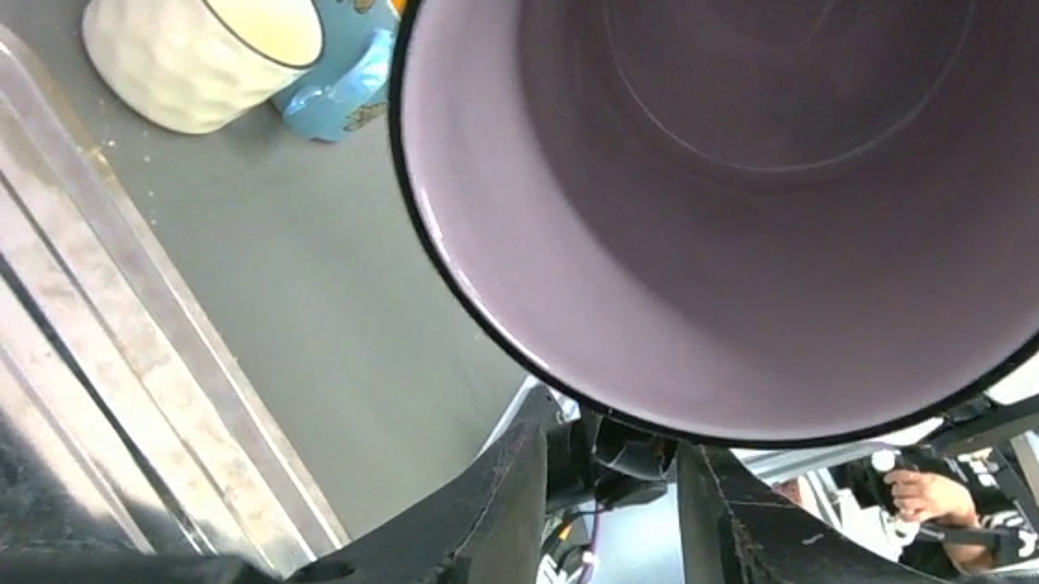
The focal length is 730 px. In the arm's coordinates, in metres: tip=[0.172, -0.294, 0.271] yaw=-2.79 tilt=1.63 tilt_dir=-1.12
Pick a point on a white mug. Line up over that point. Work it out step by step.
White mug: at (199, 25)
Spot straight below the gripper: (607, 435)
Gap right in the picture ≈ -0.102 m
Gap up in the picture ≈ 0.255 m
Picture right, in the arm's axes = (cos(yaw), sin(yaw)) = (cos(-2.79), sin(-2.79)) = (-0.939, -0.344)
Picture up, in the arm's axes = (-sin(yaw), cos(yaw)) = (0.344, -0.939)
Move = gap right × picture right + gap up × picture up = -0.102 × (-0.939, -0.344) + 0.255 × (0.344, -0.939) = (0.183, -0.204) m
New position = tip + move = (0.172, -0.294) + (0.183, -0.204) = (0.355, -0.498) m
Distance to move = √(0.183² + (-0.204)²) = 0.274 m
Lined up before the move (within 0.02 m)? 0.274 ≥ 0.02, so no
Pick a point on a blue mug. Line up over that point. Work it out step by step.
Blue mug: at (340, 95)
Spot straight below the gripper: (607, 435)
Gap right in the picture ≈ -0.028 m
Gap up in the picture ≈ 0.334 m
Picture right, in the arm's axes = (cos(yaw), sin(yaw)) = (cos(-2.79), sin(-2.79)) = (-0.939, -0.344)
Picture up, in the arm's axes = (-sin(yaw), cos(yaw)) = (0.344, -0.939)
Move = gap right × picture right + gap up × picture up = -0.028 × (-0.939, -0.344) + 0.334 × (0.344, -0.939) = (0.141, -0.304) m
New position = tip + move = (0.172, -0.294) + (0.141, -0.304) = (0.313, -0.598) m
Distance to move = √(0.141² + (-0.304)²) = 0.335 m
Lined up before the move (within 0.02 m)? 0.335 ≥ 0.02, so no
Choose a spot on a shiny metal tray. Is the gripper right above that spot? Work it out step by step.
Shiny metal tray: at (141, 444)
Spot straight below the gripper: (607, 435)
Gap right in the picture ≈ -0.001 m
Gap up in the picture ≈ 0.107 m
Picture right, in the arm's axes = (cos(yaw), sin(yaw)) = (cos(-2.79), sin(-2.79)) = (-0.939, -0.344)
Picture up, in the arm's axes = (-sin(yaw), cos(yaw)) = (0.344, -0.939)
Move = gap right × picture right + gap up × picture up = -0.001 × (-0.939, -0.344) + 0.107 × (0.344, -0.939) = (0.038, -0.100) m
New position = tip + move = (0.172, -0.294) + (0.038, -0.100) = (0.210, -0.394) m
Distance to move = √(0.038² + (-0.100)²) = 0.107 m
Lined up (within 0.02 m)? 0.107 ≥ 0.02, so no
